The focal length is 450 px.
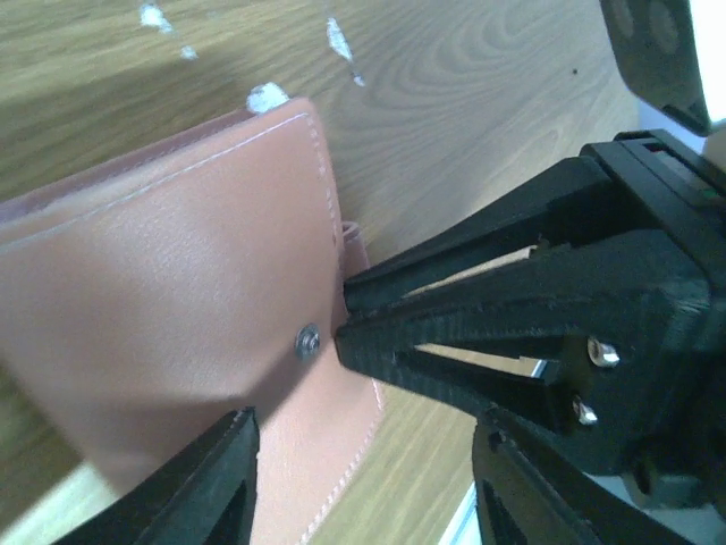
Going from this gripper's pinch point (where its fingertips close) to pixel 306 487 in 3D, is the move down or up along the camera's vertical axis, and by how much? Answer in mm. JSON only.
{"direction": "down", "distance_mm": 28}

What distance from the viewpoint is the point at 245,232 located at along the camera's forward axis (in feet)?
0.337

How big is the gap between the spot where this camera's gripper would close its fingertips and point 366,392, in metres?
0.057

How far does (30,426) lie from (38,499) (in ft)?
0.052

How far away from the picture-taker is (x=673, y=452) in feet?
0.335

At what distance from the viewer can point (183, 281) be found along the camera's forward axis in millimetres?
92

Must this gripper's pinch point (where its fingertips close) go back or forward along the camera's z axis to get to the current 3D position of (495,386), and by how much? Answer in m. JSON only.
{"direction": "forward", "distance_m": 0.026}

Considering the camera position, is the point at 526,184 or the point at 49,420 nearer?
the point at 49,420

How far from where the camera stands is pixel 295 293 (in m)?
0.117

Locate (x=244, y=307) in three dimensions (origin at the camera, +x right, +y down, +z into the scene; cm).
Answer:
(-2.8, 0.7, 10.5)

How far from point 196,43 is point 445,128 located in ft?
0.363

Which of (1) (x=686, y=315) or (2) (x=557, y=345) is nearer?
(1) (x=686, y=315)

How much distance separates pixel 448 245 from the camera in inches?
4.81

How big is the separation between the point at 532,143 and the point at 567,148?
0.195 ft

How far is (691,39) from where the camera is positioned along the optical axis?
78 millimetres

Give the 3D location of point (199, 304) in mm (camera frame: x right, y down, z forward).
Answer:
(-35, 6, 96)

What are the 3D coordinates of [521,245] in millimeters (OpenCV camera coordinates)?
(44, -9, 122)

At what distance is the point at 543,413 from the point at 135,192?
0.111m

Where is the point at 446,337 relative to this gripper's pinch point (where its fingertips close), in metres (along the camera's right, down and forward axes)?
(0.020, -0.020, 0.013)

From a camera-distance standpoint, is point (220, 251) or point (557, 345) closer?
point (220, 251)

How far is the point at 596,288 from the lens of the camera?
0.088m

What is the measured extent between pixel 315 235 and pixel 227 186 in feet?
0.097

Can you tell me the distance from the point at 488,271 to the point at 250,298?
0.057 metres

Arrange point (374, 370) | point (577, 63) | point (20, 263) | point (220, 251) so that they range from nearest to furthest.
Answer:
point (20, 263), point (220, 251), point (374, 370), point (577, 63)

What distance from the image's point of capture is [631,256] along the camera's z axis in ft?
0.295

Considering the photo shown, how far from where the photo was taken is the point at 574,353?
10.7cm

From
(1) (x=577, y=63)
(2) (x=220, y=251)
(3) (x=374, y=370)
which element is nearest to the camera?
(2) (x=220, y=251)
